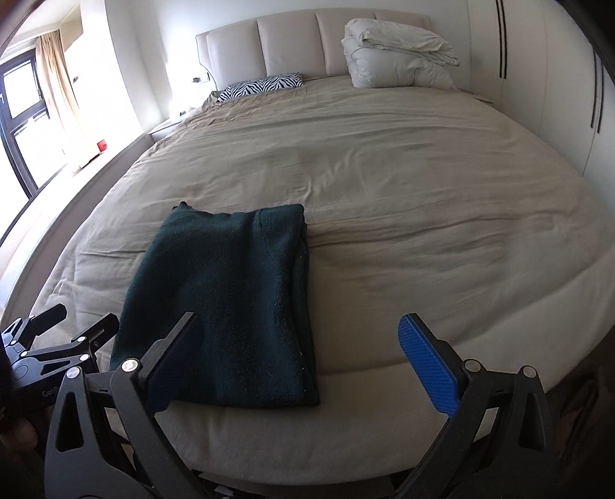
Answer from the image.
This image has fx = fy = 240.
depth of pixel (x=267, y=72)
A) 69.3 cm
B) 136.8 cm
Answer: B)
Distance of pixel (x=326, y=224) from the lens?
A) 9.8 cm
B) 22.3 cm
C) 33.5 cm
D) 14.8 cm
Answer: C)
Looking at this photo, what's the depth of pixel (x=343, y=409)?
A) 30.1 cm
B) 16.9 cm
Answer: B)
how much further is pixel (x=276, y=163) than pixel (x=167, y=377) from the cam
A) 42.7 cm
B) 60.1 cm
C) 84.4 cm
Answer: A)
